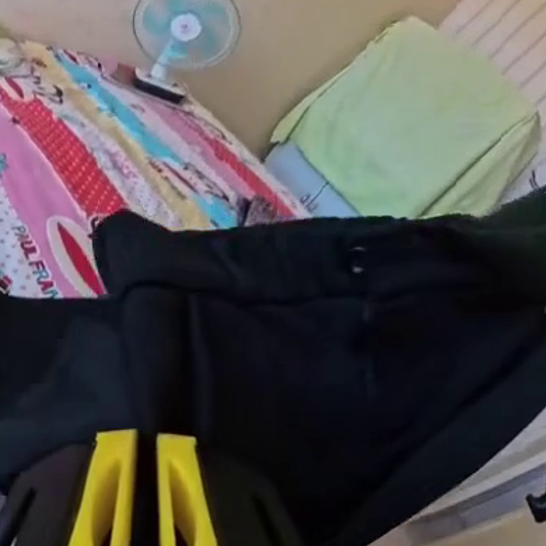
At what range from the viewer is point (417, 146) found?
1.905 m

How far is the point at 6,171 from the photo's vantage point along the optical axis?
579 millimetres

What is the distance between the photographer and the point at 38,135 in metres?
0.727

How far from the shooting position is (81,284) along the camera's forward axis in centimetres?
48.8

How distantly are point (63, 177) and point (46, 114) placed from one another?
293 millimetres

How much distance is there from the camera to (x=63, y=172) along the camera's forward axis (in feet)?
2.184

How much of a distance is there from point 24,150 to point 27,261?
323 millimetres

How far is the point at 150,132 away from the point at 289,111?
122.3cm

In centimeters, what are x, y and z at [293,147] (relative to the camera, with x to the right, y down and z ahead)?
(12.5, -64.3, 211.4)

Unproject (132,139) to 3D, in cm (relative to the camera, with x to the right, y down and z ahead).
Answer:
(-31.3, -34.6, 95.5)

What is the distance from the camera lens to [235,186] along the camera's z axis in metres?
1.092

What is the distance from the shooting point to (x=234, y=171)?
117.4cm

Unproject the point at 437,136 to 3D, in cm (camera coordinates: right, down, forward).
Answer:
(77.9, -68.0, 187.8)

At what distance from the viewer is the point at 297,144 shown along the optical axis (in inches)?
83.03

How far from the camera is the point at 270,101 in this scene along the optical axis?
6.580ft
